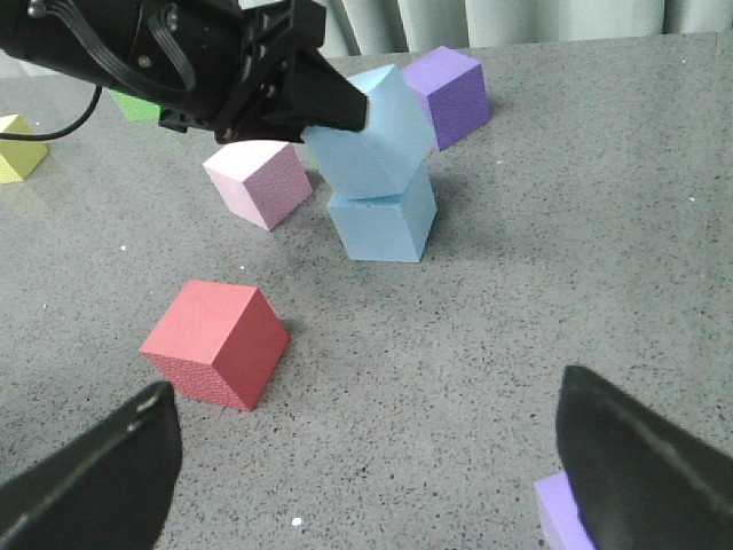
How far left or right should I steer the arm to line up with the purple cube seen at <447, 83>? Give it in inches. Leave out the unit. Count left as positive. -2.6
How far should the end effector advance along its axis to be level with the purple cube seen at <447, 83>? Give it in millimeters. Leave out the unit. 411
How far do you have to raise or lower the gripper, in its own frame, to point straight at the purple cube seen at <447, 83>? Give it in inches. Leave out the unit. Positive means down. -1.7
